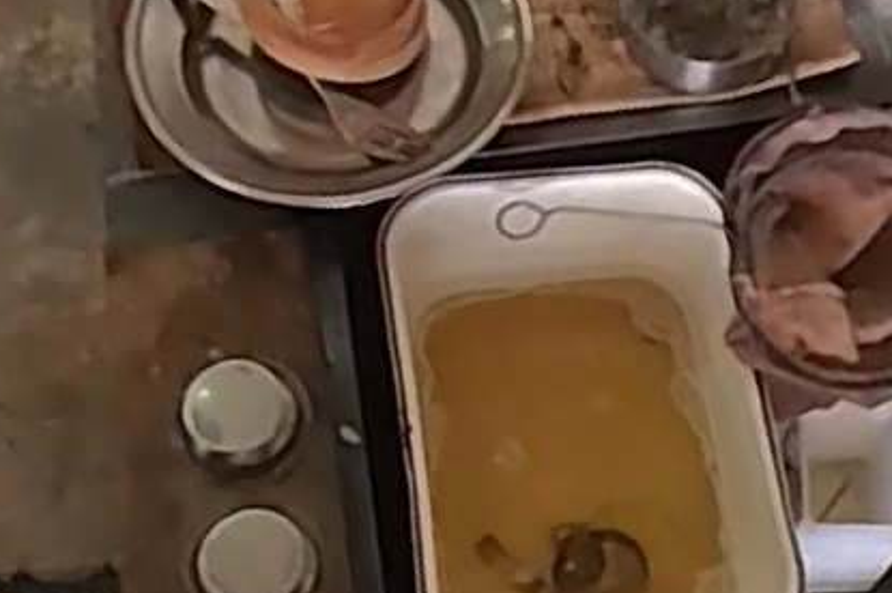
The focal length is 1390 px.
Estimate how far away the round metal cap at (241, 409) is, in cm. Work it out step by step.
Opposite edges: (178, 415), (304, 415)
True size ≈ 6.3 cm
Size in the image = 304 - 178 = 126 px
Distance = focal length · true size / size in the image = 1390 · 6.3 / 126 = 69.5 cm
